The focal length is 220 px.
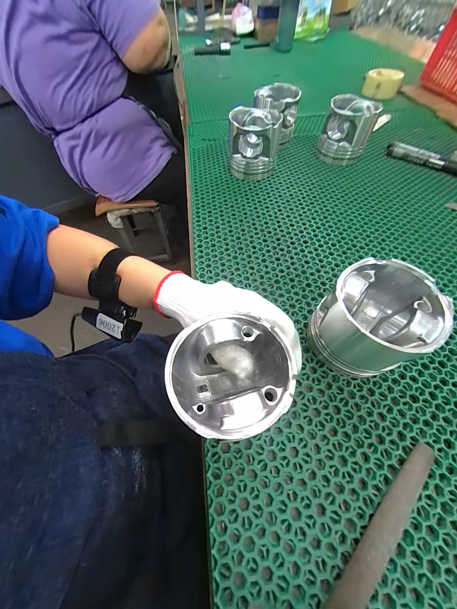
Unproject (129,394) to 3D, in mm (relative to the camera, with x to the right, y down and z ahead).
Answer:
(-156, 142, 342)

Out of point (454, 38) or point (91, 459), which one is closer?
point (91, 459)

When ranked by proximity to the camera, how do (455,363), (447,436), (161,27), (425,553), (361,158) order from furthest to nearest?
(161,27)
(361,158)
(455,363)
(447,436)
(425,553)

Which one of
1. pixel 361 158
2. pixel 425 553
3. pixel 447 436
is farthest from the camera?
pixel 361 158

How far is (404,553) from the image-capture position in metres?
0.17

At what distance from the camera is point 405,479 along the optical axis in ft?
0.61

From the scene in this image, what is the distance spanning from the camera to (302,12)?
0.98m

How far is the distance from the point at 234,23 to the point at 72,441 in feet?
5.75

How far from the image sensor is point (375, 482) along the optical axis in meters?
0.19

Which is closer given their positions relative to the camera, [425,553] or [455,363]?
[425,553]

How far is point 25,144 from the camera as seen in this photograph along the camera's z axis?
86.0 centimetres

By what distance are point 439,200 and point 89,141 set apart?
3.017ft

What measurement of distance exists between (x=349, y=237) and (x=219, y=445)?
0.35m

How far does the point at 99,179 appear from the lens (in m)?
0.78

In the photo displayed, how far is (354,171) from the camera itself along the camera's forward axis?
17.99 inches

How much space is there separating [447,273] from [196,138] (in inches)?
22.90

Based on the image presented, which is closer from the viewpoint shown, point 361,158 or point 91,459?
point 91,459

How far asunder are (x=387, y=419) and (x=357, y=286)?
0.14 meters

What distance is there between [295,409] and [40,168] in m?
1.32

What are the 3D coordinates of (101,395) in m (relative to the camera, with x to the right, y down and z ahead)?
(-0.179, 0.128, 0.305)

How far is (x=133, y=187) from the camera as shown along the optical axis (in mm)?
818

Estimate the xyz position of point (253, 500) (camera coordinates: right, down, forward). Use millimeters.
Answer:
(22, 168, 186)

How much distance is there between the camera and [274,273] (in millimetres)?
313
